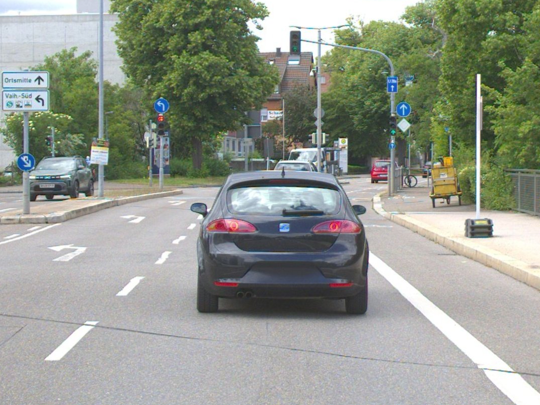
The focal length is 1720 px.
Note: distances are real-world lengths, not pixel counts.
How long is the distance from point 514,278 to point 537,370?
973 cm

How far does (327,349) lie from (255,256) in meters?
2.40

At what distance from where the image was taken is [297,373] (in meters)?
12.6

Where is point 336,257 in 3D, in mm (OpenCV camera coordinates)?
(634, 517, 16313)

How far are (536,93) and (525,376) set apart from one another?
3320cm

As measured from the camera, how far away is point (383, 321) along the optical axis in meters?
16.7

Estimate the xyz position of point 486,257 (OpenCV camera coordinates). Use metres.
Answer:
(3.46, 0.88, 27.51)

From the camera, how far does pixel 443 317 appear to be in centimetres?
1695

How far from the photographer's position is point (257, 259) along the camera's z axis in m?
16.3

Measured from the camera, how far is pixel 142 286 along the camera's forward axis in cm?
2032

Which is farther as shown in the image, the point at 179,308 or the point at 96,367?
the point at 179,308

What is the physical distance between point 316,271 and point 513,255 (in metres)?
9.48

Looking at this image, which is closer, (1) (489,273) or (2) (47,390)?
(2) (47,390)

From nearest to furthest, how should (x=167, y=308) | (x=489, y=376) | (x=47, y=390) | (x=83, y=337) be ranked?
(x=47, y=390) < (x=489, y=376) < (x=83, y=337) < (x=167, y=308)

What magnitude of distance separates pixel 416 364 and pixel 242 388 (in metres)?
2.07

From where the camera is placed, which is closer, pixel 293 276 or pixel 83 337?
pixel 83 337

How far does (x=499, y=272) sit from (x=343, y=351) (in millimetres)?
10204

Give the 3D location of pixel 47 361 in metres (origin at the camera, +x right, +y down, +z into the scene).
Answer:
(-1.67, 1.19, 13.04)

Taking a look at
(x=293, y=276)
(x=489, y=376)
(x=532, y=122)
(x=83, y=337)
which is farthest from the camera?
(x=532, y=122)

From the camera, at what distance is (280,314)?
1713 centimetres

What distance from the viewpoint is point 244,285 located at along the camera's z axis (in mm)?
16324

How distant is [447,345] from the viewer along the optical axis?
47.8 feet

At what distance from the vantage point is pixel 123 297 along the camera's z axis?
1864 centimetres
